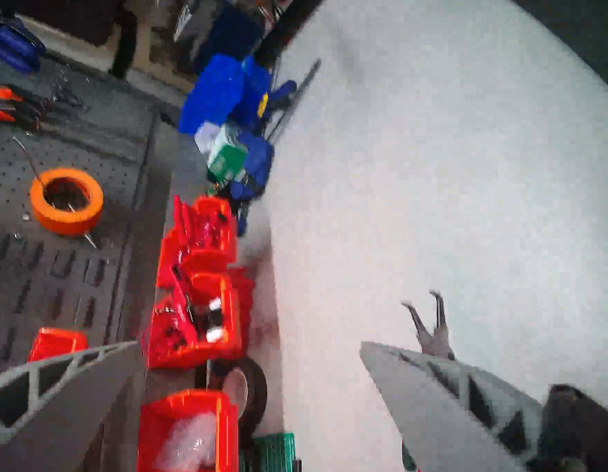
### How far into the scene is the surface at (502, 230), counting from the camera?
I'd say 31.5 centimeters.

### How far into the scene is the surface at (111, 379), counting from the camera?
I'd say 8.4 centimeters.

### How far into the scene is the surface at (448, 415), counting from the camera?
I'd say 7.1 centimeters.

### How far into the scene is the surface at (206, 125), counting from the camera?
I'd say 76.9 centimeters.

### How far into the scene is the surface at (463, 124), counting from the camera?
I'd say 38.3 centimeters.

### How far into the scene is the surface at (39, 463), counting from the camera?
I'd say 5.3 centimeters.

